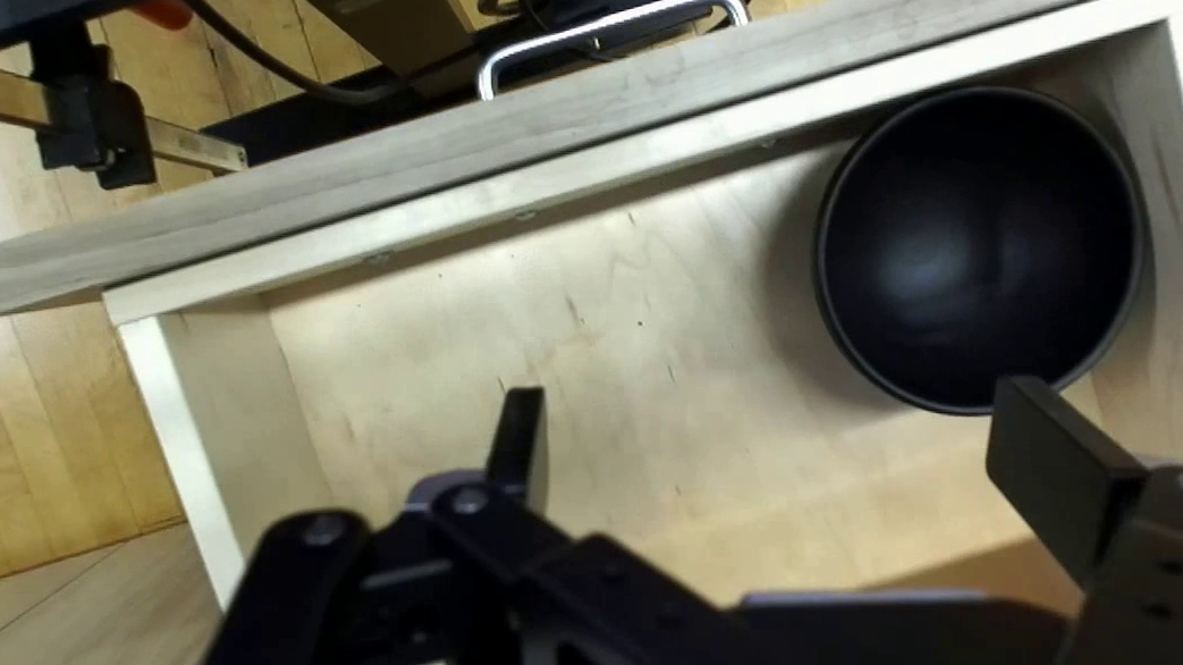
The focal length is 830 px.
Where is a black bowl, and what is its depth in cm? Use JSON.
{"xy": [981, 245], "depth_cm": 34.6}
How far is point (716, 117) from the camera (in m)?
0.264
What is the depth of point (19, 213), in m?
1.039
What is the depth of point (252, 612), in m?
0.090
